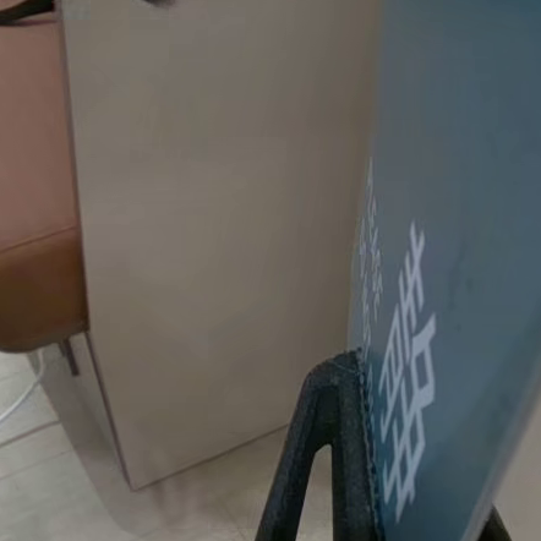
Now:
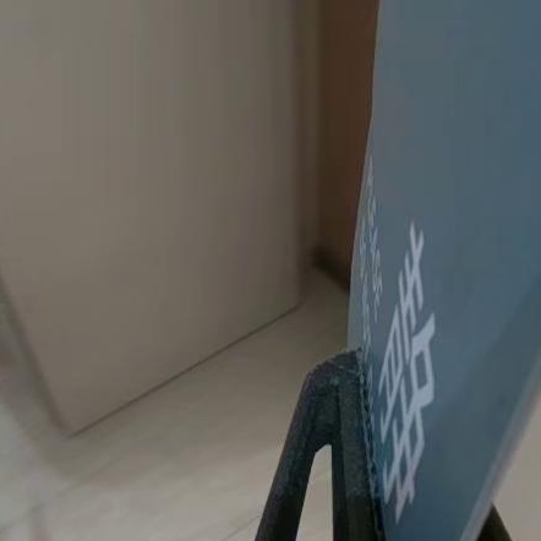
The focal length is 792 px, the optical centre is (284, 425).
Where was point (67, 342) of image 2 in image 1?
[146, 403]
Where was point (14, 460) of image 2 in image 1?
[79, 507]
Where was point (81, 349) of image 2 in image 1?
[158, 411]
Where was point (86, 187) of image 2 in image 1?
[185, 264]
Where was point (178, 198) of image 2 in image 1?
[269, 280]
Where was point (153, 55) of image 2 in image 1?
[264, 151]
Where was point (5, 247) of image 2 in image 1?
[102, 313]
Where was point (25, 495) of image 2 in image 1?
out of view
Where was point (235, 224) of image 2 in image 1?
[320, 308]
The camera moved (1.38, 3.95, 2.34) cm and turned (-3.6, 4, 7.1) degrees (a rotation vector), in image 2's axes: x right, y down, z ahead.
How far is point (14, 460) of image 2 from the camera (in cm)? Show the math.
Same point in image 1: (79, 507)
Lens distortion: small
Without the rotation = (79, 507) rotated by (3.6, -4, -7.1) degrees = (29, 487)
Disparity in y = 487 - 460 = 27 px
Pixels from centre = 487 - 425 = 62 px
Depth = (focal length * move down - pixels from centre * move ahead) / disparity = (792 * 3.95 - 62 * 2.34) / 27 = (3128.4 - 145.08) / 27 = 2983.32 / 27 = 110.5 cm
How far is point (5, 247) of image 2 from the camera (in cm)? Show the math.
Same point in image 1: (102, 313)
Lens distortion: small
Without the rotation = (102, 313) rotated by (3.6, -4, -7.1) degrees = (25, 287)
Disparity in y = 287 - 247 = 40 px
Pixels from centre = 287 - 425 = -138 px
Depth = (focal length * move down - pixels from centre * move ahead) / disparity = (792 * 3.95 - (-138) * 2.34) / 40 = (3128.4 - (-322.92)) / 40 = 3451.32 / 40 = 86.3 cm
